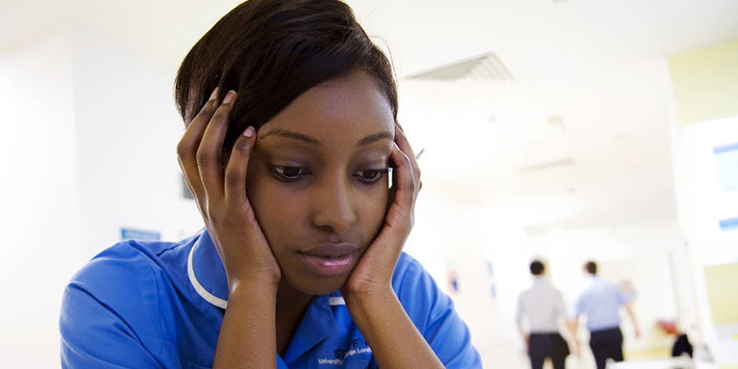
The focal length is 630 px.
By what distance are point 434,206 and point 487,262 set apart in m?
3.73

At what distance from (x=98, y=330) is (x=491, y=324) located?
1257cm

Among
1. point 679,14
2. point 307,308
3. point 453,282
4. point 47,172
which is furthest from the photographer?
point 453,282

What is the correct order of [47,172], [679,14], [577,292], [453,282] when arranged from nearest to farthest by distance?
[47,172] < [679,14] < [453,282] < [577,292]

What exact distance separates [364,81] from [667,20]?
430cm

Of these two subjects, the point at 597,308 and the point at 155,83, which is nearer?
the point at 155,83

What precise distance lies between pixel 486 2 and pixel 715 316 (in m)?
2.84

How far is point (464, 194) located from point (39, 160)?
28.6 ft

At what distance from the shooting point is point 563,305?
21.8ft

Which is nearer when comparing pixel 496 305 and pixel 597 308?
pixel 597 308

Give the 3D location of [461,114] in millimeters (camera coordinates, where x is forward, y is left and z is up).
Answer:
(6688, -978, 743)

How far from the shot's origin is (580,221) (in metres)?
17.2

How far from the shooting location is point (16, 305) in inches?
148

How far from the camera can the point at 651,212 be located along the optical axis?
16.7 metres

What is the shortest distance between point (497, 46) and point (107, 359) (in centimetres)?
438

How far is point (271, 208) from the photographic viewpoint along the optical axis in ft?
2.98

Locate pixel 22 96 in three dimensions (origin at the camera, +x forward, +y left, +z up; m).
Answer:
(4.00, 2.20, 0.56)

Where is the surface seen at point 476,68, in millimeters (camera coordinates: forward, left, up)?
(5274, -901, 973)

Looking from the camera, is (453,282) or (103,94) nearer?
(103,94)

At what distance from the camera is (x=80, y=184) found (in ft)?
11.9

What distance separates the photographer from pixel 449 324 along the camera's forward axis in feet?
3.70

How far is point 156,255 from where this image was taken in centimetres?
106

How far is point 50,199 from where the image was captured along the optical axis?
372 cm
